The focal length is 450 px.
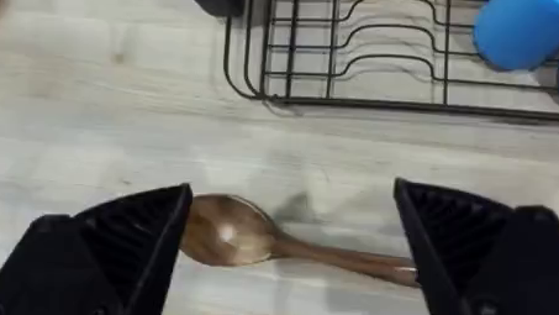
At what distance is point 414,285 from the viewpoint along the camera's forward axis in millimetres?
405

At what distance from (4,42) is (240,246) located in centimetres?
33.9

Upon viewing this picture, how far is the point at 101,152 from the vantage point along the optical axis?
1.524 ft

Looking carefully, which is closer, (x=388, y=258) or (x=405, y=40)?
(x=388, y=258)

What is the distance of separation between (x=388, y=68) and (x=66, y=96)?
1.091 feet

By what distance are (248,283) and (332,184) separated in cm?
12.4

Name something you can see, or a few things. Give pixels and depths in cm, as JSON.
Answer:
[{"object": "rack", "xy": [380, 47], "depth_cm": 44.4}, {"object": "dark spoon", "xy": [281, 242], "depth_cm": 41.8}]

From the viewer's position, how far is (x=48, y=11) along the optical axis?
48.8 cm

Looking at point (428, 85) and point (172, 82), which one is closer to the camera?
point (428, 85)

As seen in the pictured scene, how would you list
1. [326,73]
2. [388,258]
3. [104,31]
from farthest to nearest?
[104,31] > [326,73] > [388,258]

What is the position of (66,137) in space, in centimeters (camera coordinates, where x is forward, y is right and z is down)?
(47.0, -22.0, -2.1)

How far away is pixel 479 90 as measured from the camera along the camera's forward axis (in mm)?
429

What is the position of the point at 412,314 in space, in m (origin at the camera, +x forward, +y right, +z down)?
(0.416, 0.123, 0.144)

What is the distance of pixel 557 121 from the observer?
407 mm

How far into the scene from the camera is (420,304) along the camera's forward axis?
41.6 cm

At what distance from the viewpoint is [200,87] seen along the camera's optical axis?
461mm

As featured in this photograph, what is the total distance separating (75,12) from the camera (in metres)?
0.484

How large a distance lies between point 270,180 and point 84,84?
221mm
